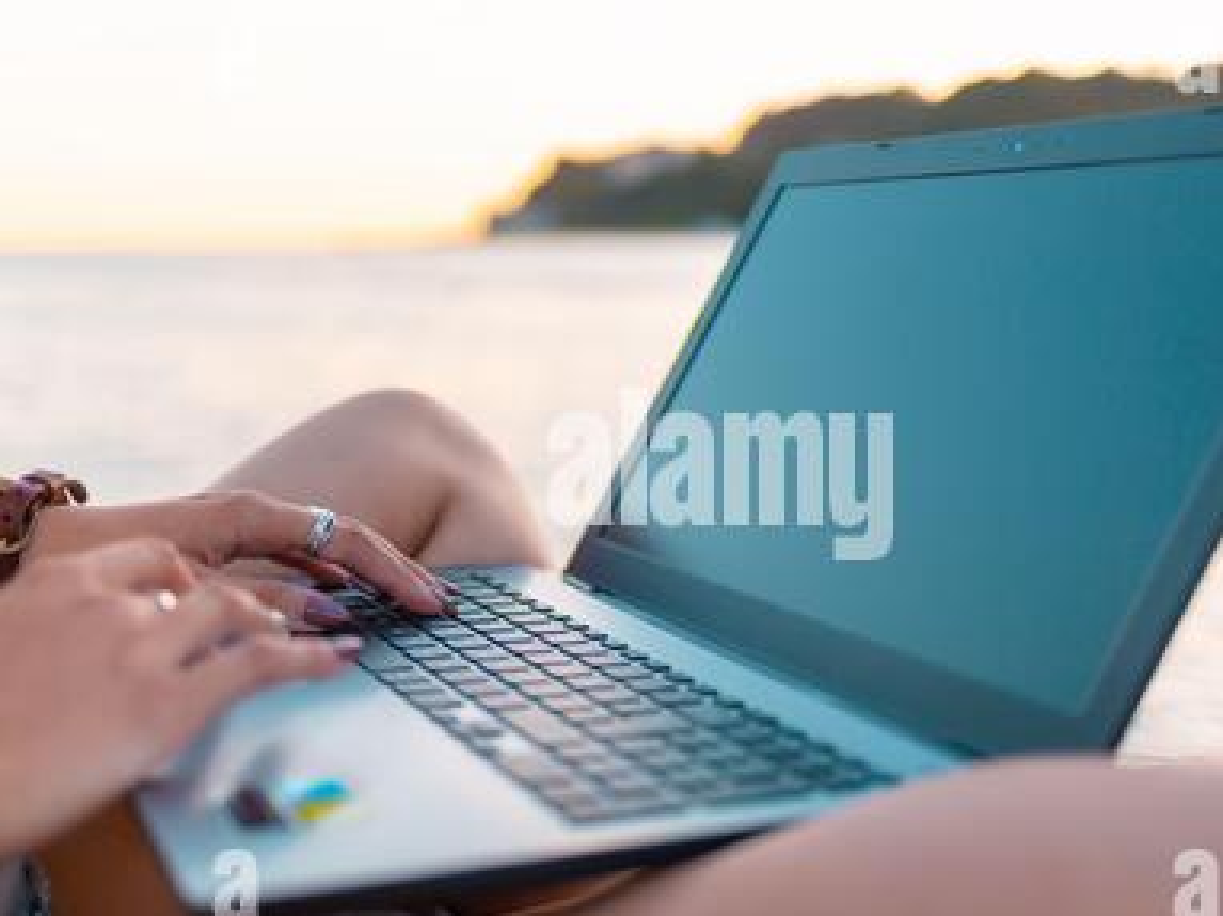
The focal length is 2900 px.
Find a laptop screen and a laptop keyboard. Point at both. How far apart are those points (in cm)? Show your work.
Laptop screen: pixel (974, 398), depth ≈ 95.2 cm
Laptop keyboard: pixel (587, 712), depth ≈ 89.6 cm
Gap across the image ≈ 15.9 cm
Depth gap = 95.2 − 89.6 = 5.6 cm
Total distance = √(gap across the image² + depth gap²) = √(15.9² + 5.6²) = 16.9 cm
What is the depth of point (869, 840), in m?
0.771
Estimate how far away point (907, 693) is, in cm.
90.6
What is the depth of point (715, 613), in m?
1.022
